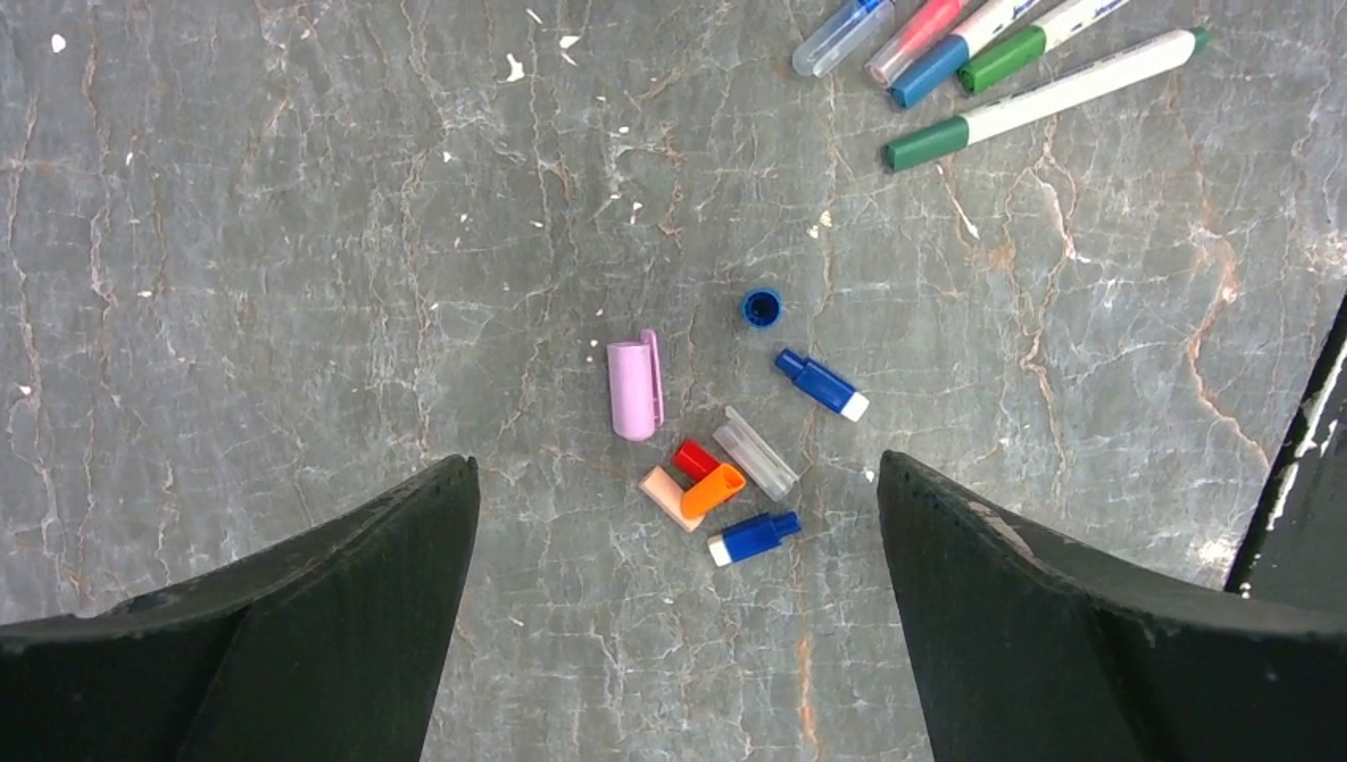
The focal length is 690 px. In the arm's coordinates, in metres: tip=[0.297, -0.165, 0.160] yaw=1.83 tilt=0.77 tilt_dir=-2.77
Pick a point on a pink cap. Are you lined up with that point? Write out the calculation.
Pink cap: at (632, 356)
Going straight down, the gripper lands at: (717, 384)
Gap right in the image ≈ -0.033 m
Gap up in the image ≈ 0.014 m
Image right, in the arm's axes = (cos(yaw), sin(yaw)) = (cos(1.83), sin(1.83)) = (-0.256, 0.967)
Image up, in the arm's axes = (-sin(yaw), cos(yaw)) = (-0.967, -0.256)
Move = gap right × image right + gap up × image up = -0.033 × (-0.256, 0.967) + 0.014 × (-0.967, -0.256) = (-0.005, -0.035) m
Target = tip + move = (0.297, -0.165) + (-0.005, -0.035) = (0.292, -0.200) m
Distance to move = √((-0.005)² + (-0.035)²) = 0.035 m
Lined up (within 0.02 m)? 0.035 ≥ 0.02, so no
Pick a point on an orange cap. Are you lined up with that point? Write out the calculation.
Orange cap: at (717, 488)
Going straight down, the gripper lands at: (717, 384)
Gap right in the image ≈ 0.001 m
Gap up in the image ≈ -0.041 m
Image right, in the arm's axes = (cos(yaw), sin(yaw)) = (cos(1.83), sin(1.83)) = (-0.256, 0.967)
Image up, in the arm's axes = (-sin(yaw), cos(yaw)) = (-0.967, -0.256)
Move = gap right × image right + gap up × image up = 0.001 × (-0.256, 0.967) + (-0.041) × (-0.967, -0.256) = (0.039, 0.011) m
Target = tip + move = (0.297, -0.165) + (0.039, 0.011) = (0.336, -0.154) m
Distance to move = √(0.039² + 0.011²) = 0.041 m
Lined up (within 0.02 m)? 0.041 ≥ 0.02, so no
